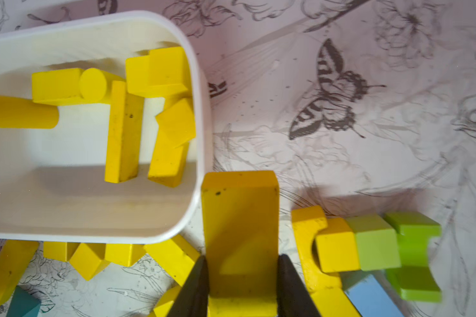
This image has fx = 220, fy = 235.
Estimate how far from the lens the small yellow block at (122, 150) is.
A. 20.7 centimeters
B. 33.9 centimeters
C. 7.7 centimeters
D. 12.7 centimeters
A

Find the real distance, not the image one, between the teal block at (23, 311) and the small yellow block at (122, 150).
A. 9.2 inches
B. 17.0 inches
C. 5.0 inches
A

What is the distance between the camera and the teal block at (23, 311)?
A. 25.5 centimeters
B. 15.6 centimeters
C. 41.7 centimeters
A

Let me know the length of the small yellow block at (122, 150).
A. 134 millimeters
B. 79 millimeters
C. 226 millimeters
B

